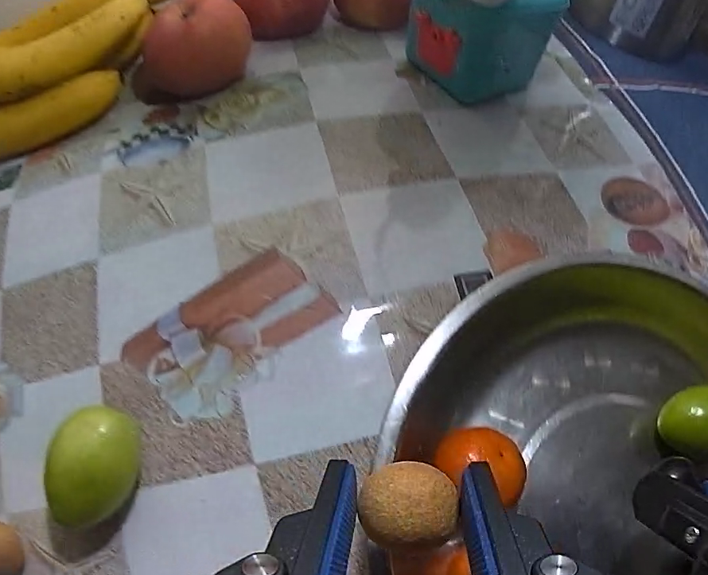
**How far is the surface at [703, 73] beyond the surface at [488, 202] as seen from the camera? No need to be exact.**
About 11 centimeters

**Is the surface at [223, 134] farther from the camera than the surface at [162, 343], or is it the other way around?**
The surface at [223, 134]

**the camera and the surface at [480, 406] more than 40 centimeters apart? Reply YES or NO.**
NO

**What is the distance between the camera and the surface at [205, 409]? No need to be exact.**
About 20 centimeters

